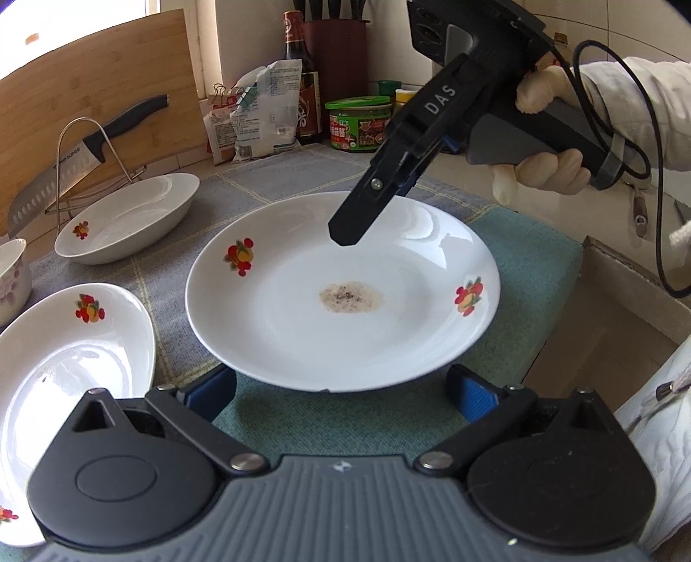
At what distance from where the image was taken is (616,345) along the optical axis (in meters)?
0.217

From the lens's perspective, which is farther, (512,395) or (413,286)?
(413,286)

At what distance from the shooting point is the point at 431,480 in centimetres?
5.5

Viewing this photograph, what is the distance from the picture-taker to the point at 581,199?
1.128 feet

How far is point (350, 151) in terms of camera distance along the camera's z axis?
1.512 ft

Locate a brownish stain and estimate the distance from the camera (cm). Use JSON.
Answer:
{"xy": [350, 297], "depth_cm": 19.7}

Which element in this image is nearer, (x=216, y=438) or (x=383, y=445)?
(x=216, y=438)

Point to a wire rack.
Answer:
[82,160]

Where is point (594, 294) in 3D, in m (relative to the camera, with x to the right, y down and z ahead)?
(0.267, 0.005, 0.264)

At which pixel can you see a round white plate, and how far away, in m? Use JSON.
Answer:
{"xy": [277, 320], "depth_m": 0.184}

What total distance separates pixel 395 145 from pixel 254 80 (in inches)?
18.12

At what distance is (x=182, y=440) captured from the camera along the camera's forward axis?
70 millimetres

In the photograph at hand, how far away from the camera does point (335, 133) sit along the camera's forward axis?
1.495ft

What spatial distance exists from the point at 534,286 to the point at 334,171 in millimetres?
280

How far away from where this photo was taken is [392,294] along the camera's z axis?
7.73 inches

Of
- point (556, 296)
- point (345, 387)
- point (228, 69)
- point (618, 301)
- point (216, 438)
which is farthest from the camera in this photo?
point (228, 69)

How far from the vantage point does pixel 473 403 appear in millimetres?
110

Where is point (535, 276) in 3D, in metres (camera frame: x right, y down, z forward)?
(0.146, -0.010, 0.212)

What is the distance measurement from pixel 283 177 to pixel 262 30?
0.347 meters

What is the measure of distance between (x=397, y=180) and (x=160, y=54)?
444 millimetres
